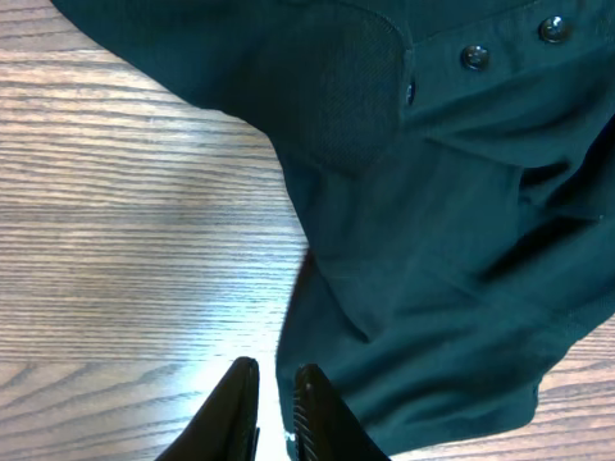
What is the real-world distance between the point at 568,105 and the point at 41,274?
26.4cm

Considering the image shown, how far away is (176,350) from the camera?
228 mm

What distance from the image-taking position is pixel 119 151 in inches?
7.73

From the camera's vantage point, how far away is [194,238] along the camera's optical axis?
0.695ft

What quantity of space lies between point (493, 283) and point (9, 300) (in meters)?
0.256

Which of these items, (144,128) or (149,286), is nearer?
(144,128)

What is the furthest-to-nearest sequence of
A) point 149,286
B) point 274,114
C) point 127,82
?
point 149,286 → point 127,82 → point 274,114

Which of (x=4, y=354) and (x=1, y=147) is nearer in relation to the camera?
(x=1, y=147)

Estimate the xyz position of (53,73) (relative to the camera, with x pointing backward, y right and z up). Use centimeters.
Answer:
(-18.4, -11.7, 7.3)

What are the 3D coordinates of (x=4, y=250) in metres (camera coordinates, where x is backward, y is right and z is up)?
(-0.203, -0.157, -0.010)

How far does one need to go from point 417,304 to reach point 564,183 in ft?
0.296

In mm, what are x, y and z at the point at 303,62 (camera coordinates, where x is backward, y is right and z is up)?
(-152, -2, 62)

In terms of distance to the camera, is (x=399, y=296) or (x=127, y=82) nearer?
(x=127, y=82)

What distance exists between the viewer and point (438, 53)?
17.7 cm

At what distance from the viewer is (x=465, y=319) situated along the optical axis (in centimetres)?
22.9

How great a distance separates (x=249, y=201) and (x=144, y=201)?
0.173 feet

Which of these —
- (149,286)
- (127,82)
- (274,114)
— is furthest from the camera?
(149,286)

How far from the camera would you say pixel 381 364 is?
23.6 cm

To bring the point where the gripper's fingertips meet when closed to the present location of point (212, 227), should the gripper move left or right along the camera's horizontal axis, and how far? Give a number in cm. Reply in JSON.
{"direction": "left", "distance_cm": 4.2}

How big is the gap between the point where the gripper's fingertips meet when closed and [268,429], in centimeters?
17.6

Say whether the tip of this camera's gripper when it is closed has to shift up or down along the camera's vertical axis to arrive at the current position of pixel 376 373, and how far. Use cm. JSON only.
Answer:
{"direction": "down", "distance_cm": 4.6}

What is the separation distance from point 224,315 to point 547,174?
0.571 feet

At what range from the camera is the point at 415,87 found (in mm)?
174

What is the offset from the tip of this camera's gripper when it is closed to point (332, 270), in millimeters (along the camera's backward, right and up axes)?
(-111, 19, 14)

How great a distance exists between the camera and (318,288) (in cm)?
22.0

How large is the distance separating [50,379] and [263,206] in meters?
0.158

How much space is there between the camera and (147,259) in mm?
212
